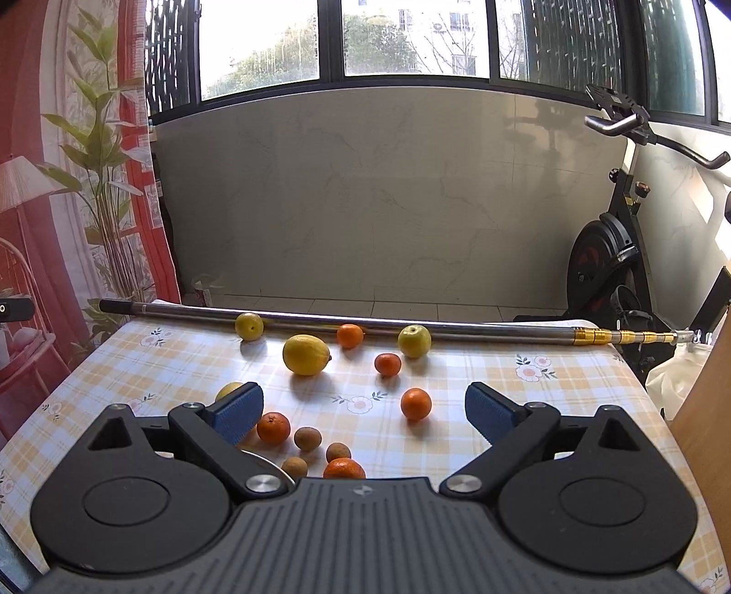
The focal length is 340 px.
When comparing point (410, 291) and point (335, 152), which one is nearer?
point (335, 152)

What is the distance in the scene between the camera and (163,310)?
23.48 inches

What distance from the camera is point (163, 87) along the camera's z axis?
4.695 ft

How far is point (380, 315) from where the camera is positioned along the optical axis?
152.4 cm

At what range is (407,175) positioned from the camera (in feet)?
4.391

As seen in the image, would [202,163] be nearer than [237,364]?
No

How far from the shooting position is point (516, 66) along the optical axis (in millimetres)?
1161

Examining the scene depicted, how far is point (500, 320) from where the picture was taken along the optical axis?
1.442 meters

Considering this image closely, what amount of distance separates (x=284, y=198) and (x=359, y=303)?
0.602 metres

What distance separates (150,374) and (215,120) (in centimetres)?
135.0

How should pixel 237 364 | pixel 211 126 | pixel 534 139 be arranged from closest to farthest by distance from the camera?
1. pixel 237 364
2. pixel 534 139
3. pixel 211 126

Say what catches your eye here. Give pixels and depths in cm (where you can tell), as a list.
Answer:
- yellow-green fruit (249, 326): 51.6 cm
- exercise bike (608, 270): 92.3 cm
- wooden panel (704, 448)
- long metal pole (472, 330): 50.2 cm
- large lemon (305, 354): 43.2 cm
- yellow checked tablecloth (511, 388)

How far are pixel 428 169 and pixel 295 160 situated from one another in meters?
0.570

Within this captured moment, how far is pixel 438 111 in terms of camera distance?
3.901ft

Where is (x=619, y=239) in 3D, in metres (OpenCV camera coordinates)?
(0.848, -0.207, 0.882)

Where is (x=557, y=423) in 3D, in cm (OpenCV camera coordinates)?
(5.2, 3.3, 7.6)

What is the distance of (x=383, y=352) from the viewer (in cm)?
49.9

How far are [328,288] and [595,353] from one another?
1314mm
